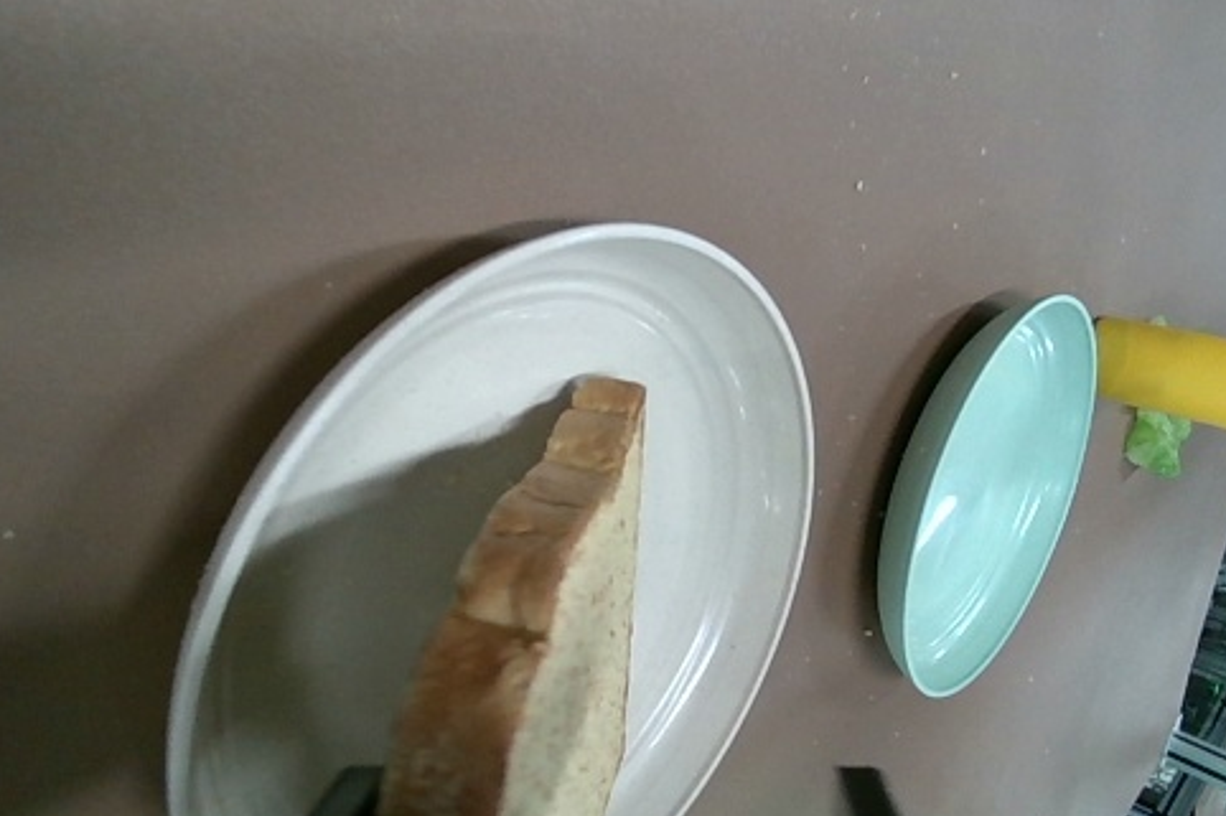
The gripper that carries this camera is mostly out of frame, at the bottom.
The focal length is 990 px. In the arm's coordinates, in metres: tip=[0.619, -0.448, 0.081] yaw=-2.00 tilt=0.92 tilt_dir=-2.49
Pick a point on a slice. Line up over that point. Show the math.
Slice: pixel (507, 751)
Going straight down, the gripper lands at: (561, 767)
Offset right in the image ≈ -0.022 m
Offset up in the image ≈ 0.031 m
Image right, in the arm's axes = (cos(yaw), sin(yaw)) = (cos(-2.00), sin(-2.00)) = (-0.416, -0.909)
Image up, in the arm's axes = (-sin(yaw), cos(yaw)) = (0.909, -0.416)
Move = offset right × image right + offset up × image up = -0.022 × (-0.416, -0.909) + 0.031 × (0.909, -0.416) = (0.037, 0.007) m
Goal = tip + move = (0.619, -0.448) + (0.037, 0.007) = (0.656, -0.441) m
Distance to move = √(0.037² + 0.007²) = 0.038 m
Lined up already (within 0.02 m)? 0.038 ≥ 0.02, so no
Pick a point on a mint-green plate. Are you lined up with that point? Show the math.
Mint-green plate: pixel (988, 474)
Going straight down, the gripper lands at: (561, 767)
Offset right in the image ≈ 0.352 m
Offset up in the image ≈ -0.122 m, after correcting for the viewing angle (in raw pixels, the point is above the landing spot)
Image right, in the arm's axes = (cos(yaw), sin(yaw)) = (cos(-2.00), sin(-2.00)) = (-0.416, -0.909)
Image up, in the arm's axes = (-sin(yaw), cos(yaw)) = (0.909, -0.416)
Move = offset right × image right + offset up × image up = 0.352 × (-0.416, -0.909) + (-0.122) × (0.909, -0.416) = (-0.257, -0.269) m
Goal = tip + move = (0.619, -0.448) + (-0.257, -0.269) = (0.362, -0.717) m
Distance to move = √((-0.257)² + (-0.269)²) = 0.372 m
Lined up (within 0.02 m)? 0.372 ≥ 0.02, so no
